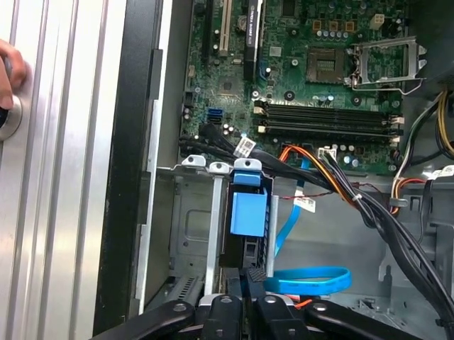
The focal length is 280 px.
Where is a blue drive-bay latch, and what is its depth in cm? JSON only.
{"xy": [250, 205], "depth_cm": 17.6}
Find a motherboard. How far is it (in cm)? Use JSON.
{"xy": [273, 64], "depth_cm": 32.3}
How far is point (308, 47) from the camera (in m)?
0.320
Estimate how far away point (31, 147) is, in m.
0.354
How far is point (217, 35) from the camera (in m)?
0.318
